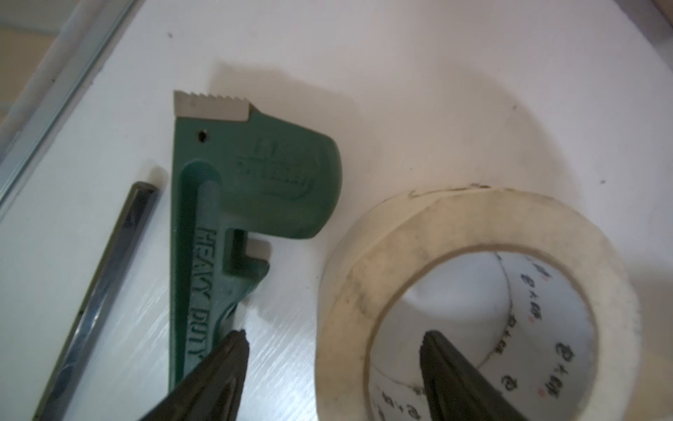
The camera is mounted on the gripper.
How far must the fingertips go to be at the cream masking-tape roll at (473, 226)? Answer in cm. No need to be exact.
7 centimetres
